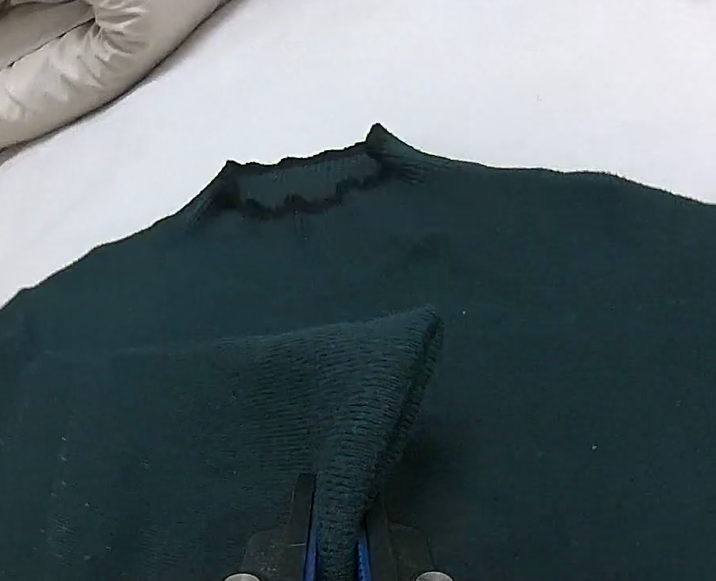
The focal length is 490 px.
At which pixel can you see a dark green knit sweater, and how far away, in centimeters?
(588, 347), 14.5 centimeters

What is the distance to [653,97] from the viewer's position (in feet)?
0.762

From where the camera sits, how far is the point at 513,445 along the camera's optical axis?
13.5 cm

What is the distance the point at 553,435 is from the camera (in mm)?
133

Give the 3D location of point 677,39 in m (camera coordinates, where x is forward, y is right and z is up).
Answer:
(0.267, 0.230, 0.195)

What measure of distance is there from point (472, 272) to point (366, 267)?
0.136 ft

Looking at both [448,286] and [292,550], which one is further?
[448,286]

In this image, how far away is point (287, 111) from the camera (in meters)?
0.329

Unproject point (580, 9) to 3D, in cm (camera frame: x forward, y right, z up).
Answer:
(32.2, 17.9, 23.6)

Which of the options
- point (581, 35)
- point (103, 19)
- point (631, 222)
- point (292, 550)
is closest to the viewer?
point (292, 550)

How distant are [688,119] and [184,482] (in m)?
0.297

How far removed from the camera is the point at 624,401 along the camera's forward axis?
0.434 feet

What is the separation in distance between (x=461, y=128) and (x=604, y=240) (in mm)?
115

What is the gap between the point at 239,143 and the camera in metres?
0.322

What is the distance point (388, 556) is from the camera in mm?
85

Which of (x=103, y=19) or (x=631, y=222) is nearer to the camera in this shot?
(x=631, y=222)

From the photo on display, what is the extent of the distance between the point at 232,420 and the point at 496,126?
0.658 feet

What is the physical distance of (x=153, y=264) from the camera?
0.234 meters
